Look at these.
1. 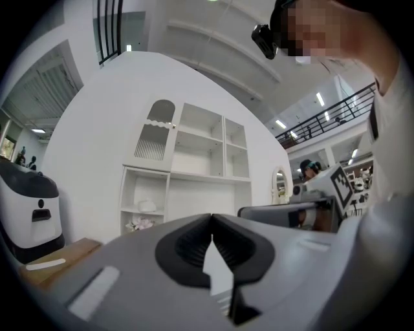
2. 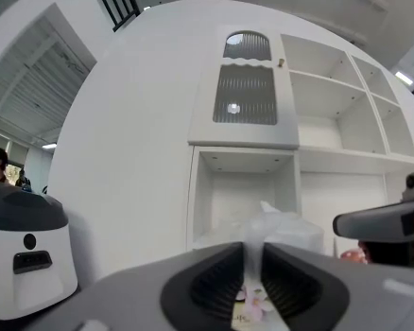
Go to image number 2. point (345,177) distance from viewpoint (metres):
0.481
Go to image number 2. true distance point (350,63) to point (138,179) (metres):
1.214
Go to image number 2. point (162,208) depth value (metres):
0.614
